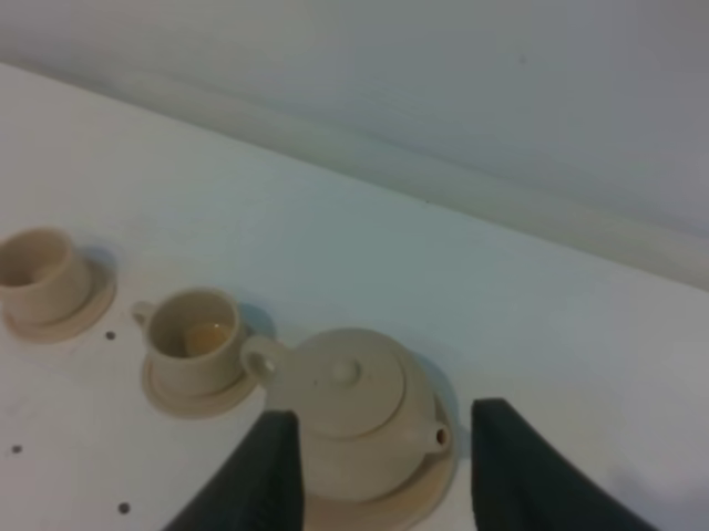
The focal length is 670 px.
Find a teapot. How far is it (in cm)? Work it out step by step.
Location: (358, 392)
Edges: (316, 335), (394, 488)
Span in the image = √((394 − 316)² + (488 − 335)²) = 172 px
Physical span ≈ 8.3 cm
Depth = focal length × physical span / span in the image = 670 × 8.3 / 172 = 32.3 cm
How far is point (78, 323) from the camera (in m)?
0.434
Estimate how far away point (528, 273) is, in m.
0.446
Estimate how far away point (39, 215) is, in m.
0.507
